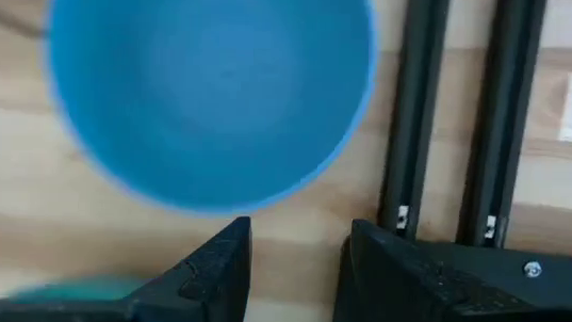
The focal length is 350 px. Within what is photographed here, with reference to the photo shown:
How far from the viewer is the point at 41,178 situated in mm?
226

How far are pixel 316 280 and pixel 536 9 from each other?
0.720 feet

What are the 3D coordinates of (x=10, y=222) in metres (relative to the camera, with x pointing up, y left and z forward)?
(-0.042, 0.191, 0.226)

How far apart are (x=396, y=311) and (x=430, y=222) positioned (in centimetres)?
16.5

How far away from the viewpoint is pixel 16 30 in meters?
0.221

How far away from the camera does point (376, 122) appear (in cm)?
23.6

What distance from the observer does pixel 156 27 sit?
21.4 cm

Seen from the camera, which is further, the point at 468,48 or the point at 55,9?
the point at 468,48

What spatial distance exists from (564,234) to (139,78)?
29.4 cm

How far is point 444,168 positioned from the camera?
0.745 feet

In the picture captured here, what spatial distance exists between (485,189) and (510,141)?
33 mm

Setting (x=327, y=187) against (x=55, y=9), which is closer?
(x=55, y=9)

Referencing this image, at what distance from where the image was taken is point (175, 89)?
0.723 ft

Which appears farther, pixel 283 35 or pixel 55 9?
pixel 283 35

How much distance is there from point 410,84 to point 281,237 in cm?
13.0

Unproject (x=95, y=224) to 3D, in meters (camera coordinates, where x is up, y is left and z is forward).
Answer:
(-0.044, 0.132, 0.230)

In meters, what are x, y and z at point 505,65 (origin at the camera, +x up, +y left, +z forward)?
(0.058, -0.134, 0.219)

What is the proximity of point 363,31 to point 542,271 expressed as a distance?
0.186 meters

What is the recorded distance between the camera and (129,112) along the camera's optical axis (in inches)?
7.71

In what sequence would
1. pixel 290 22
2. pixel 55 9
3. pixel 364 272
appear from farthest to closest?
pixel 290 22 → pixel 55 9 → pixel 364 272

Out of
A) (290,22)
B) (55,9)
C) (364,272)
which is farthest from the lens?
(290,22)

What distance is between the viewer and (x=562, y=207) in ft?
0.769

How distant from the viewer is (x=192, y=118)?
0.726ft
